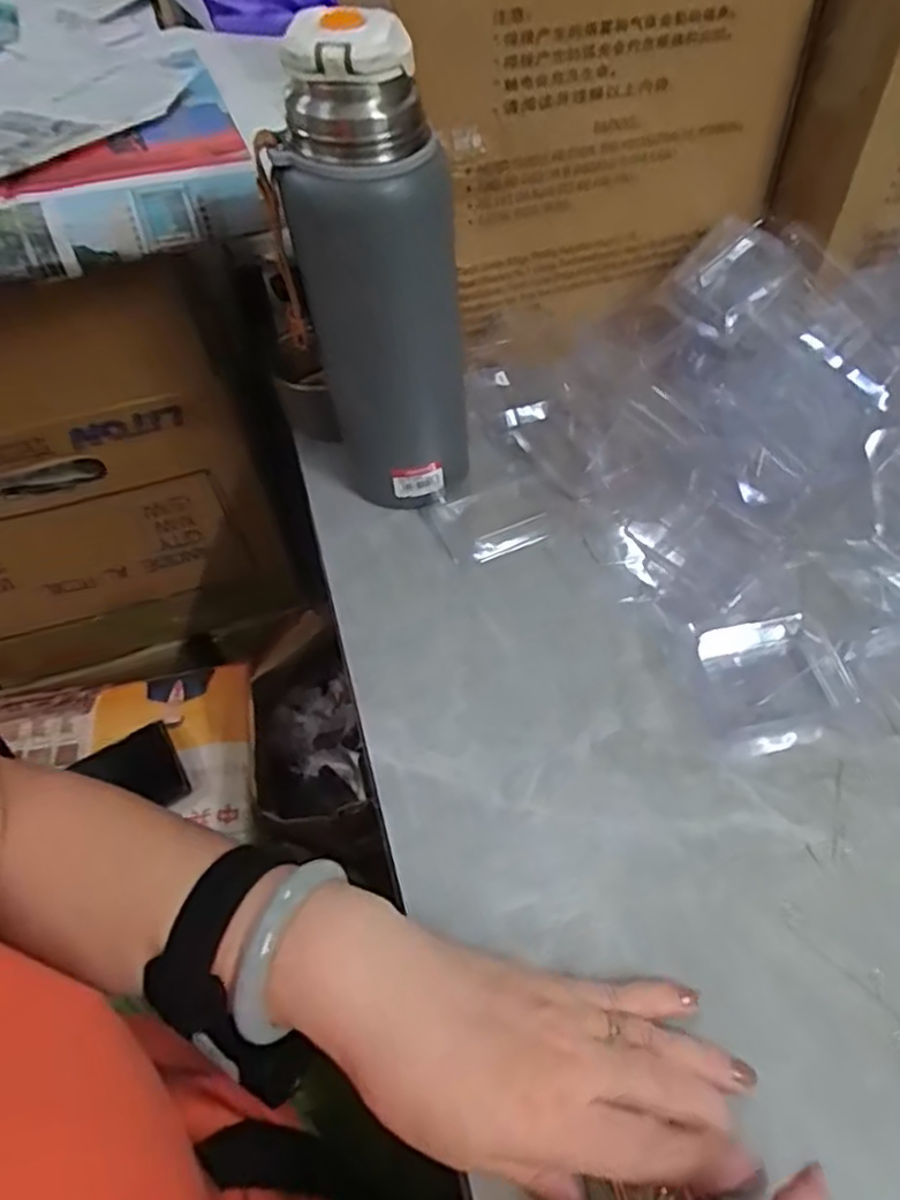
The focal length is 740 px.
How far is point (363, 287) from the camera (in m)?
0.371
